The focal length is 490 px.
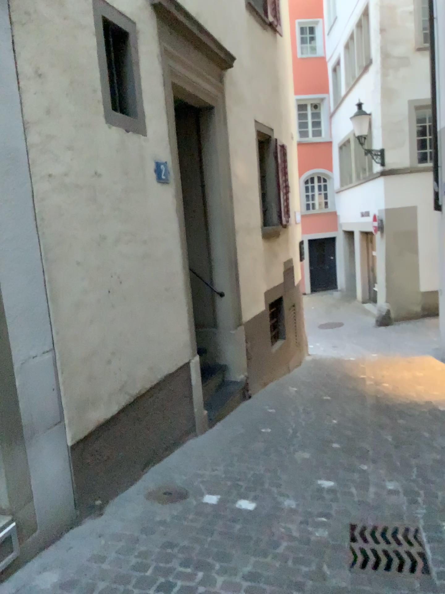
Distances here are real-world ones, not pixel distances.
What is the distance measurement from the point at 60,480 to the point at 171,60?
332 cm

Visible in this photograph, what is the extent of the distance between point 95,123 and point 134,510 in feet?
7.67

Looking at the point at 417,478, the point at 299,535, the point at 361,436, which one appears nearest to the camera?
the point at 299,535

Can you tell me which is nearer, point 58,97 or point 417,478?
point 58,97

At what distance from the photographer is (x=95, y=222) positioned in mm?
2941

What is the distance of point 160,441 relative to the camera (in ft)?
11.9

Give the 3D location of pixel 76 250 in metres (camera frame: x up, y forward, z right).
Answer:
(0.22, 2.76, -0.81)

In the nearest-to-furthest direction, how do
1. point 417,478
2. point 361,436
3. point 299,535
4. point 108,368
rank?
point 299,535 → point 108,368 → point 417,478 → point 361,436

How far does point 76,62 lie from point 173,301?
1.79 meters

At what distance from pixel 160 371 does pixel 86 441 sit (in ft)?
3.07

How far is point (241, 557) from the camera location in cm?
242

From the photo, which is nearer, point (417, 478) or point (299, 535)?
point (299, 535)

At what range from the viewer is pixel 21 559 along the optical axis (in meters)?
2.31

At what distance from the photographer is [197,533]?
2629 millimetres

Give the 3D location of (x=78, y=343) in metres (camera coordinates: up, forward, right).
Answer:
(-0.30, 2.75, -0.80)

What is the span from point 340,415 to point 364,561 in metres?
2.48

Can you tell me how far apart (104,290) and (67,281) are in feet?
1.18

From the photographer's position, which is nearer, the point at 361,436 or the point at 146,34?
the point at 146,34

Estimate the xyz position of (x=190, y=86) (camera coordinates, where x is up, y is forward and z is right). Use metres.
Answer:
(1.88, 4.51, -0.29)

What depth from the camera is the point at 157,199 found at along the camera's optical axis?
369cm

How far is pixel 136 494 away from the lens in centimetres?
310

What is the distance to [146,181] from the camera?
3.56 m

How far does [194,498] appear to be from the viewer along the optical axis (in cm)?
305
